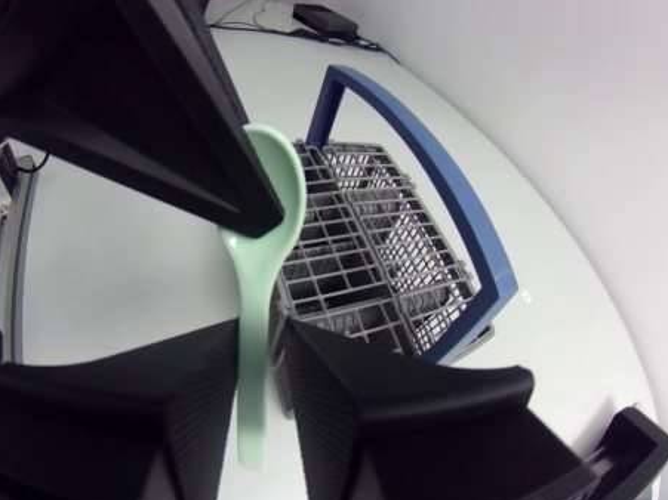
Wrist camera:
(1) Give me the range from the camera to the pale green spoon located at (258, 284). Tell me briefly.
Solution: That's 9.6 cm.
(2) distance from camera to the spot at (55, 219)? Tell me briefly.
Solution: Close to 31.0 cm.
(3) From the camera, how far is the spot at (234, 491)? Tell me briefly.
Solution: Approximately 21.7 cm.
